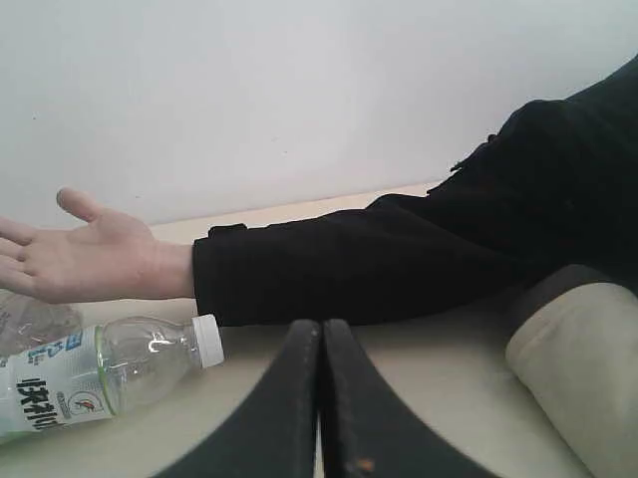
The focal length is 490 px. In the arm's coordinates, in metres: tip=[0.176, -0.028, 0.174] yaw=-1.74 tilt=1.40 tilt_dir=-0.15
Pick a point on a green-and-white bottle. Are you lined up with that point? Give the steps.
Green-and-white bottle: pixel (90, 373)
Spot straight below the gripper: below the image
Gap right in the image ≈ -0.173 m
Gap up in the image ≈ 0.157 m
Image right, in the arm's axes = (cos(yaw), sin(yaw)) = (cos(-1.74), sin(-1.74)) = (-0.168, -0.986)
Image up, in the arm's axes = (-sin(yaw), cos(yaw)) = (0.986, -0.168)
Move = gap right × image right + gap up × image up = -0.173 × (-0.168, -0.986) + 0.157 × (0.986, -0.168) = (0.184, 0.144) m
New position = tip + move = (0.176, -0.028) + (0.184, 0.144) = (0.360, 0.116) m
Distance to move = √(0.184² + 0.144²) = 0.234 m
Lined up (within 0.02 m)? 0.234 ≥ 0.02, so no
